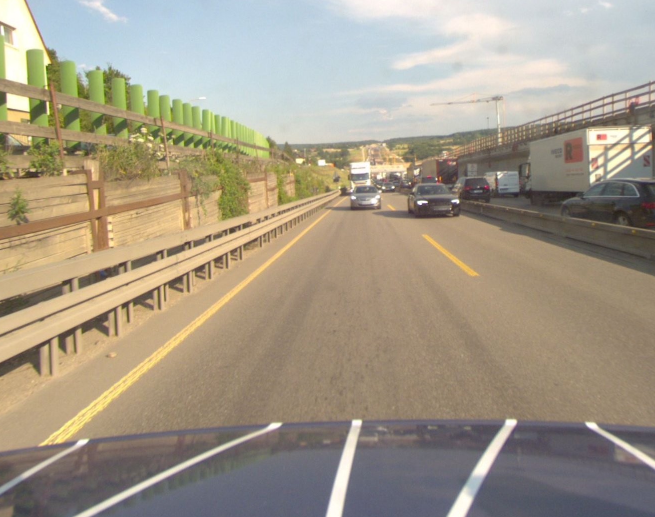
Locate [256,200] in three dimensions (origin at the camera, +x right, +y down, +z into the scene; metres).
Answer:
(-2.43, -2.09, 16.15)

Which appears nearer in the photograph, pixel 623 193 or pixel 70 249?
pixel 70 249

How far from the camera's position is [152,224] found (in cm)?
771

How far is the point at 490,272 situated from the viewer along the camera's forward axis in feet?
26.7

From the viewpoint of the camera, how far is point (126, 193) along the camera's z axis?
23.0 feet

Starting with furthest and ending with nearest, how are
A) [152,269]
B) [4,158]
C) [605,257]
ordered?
[605,257], [152,269], [4,158]

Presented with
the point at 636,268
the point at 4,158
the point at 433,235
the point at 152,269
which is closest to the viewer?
the point at 4,158

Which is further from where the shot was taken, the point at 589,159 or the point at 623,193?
the point at 589,159

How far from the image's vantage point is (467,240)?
484 inches

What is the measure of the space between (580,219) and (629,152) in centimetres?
716

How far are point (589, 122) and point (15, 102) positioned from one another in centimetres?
3213

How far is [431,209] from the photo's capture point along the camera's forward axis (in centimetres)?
1967

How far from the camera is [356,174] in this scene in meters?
55.0

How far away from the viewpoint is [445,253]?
34.1 ft

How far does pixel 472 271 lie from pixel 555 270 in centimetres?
146

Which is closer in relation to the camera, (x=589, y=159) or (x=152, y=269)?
(x=152, y=269)

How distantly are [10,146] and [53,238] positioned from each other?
1088 millimetres

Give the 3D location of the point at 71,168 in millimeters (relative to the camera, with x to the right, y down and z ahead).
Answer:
(-3406, -1237, 6267)

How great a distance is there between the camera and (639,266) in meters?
7.99

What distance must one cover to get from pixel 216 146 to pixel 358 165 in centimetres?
4183

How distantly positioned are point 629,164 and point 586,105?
14719 millimetres

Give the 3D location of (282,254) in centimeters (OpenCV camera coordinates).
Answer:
(-107, -15, 1158)

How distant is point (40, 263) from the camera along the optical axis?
17.2 ft
